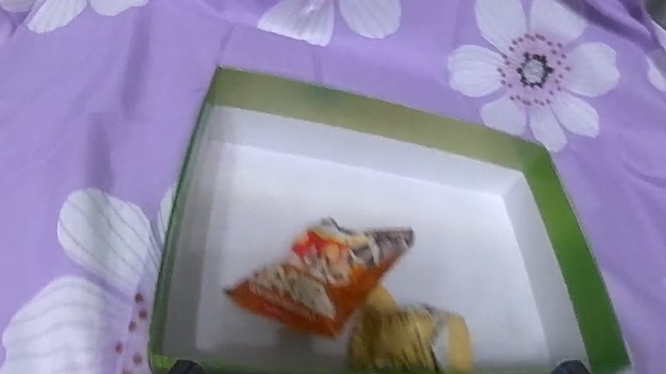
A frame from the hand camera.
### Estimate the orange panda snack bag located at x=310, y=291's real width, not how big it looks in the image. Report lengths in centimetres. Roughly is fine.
About 5 centimetres

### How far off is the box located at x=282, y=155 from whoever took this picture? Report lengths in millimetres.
About 327 millimetres

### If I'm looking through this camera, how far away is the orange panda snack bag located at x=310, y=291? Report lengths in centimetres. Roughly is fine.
About 22 centimetres

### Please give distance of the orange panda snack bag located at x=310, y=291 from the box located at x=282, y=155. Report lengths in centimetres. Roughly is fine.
About 15 centimetres

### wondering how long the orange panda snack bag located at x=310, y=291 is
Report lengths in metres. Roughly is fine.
About 0.08 metres

